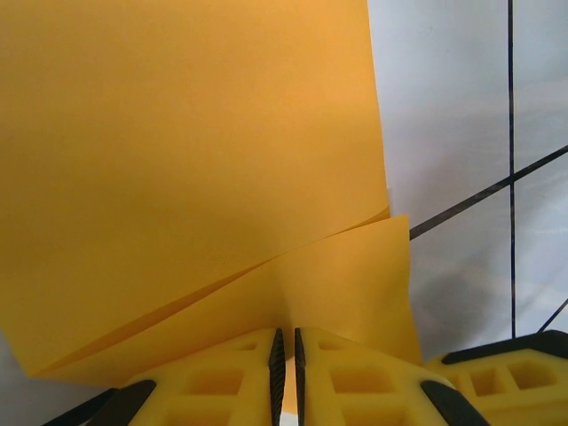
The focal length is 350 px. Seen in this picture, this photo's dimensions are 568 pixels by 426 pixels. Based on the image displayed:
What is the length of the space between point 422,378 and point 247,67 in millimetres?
73

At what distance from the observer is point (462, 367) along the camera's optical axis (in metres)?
0.110

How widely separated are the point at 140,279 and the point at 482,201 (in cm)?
13.7

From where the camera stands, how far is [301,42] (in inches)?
3.37

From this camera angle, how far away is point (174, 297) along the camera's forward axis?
76 millimetres

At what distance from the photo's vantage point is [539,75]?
0.531 ft

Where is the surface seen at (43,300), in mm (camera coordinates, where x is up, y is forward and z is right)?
(-15, 62, -43)

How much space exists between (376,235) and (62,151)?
0.279ft

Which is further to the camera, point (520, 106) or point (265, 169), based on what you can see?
point (520, 106)

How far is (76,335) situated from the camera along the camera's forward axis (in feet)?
0.216

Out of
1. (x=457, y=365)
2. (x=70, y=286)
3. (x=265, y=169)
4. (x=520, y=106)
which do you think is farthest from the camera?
(x=520, y=106)

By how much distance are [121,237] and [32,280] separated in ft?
0.052

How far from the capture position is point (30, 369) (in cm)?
6.3

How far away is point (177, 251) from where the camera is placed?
7.5cm

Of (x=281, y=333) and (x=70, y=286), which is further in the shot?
(x=281, y=333)

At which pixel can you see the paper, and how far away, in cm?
(178, 160), 7.3 cm

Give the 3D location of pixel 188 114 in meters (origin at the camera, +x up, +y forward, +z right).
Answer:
(0.021, 0.072, -0.019)

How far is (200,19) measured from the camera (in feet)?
0.233
